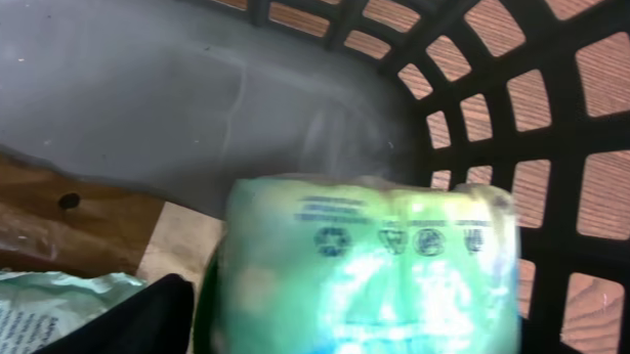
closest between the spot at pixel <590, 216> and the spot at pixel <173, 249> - the spot at pixel <173, 249>
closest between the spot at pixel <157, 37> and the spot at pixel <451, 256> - the spot at pixel <451, 256>
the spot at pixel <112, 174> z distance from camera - 14.6 centimetres
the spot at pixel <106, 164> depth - 14.6 centimetres
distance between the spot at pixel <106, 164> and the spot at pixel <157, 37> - 6.2 centimetres
